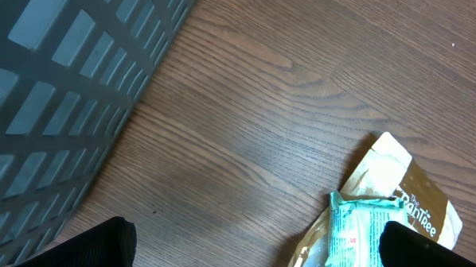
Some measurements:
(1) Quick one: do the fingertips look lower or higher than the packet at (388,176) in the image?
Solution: Lower.
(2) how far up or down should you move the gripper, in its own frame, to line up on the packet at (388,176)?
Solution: Down: 78 millimeters.
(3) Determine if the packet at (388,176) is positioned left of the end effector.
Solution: No.
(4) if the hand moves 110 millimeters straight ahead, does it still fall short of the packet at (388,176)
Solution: Yes.
